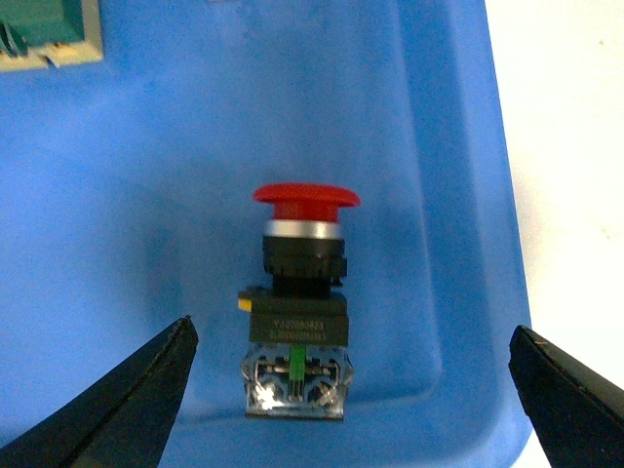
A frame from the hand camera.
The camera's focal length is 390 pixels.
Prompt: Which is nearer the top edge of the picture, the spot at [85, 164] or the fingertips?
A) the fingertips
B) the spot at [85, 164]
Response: B) the spot at [85, 164]

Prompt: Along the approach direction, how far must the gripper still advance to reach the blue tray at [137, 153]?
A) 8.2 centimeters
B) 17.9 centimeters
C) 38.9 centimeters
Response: A) 8.2 centimeters

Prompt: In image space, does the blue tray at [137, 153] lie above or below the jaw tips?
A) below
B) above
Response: B) above

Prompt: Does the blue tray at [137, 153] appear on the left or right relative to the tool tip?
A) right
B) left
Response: B) left

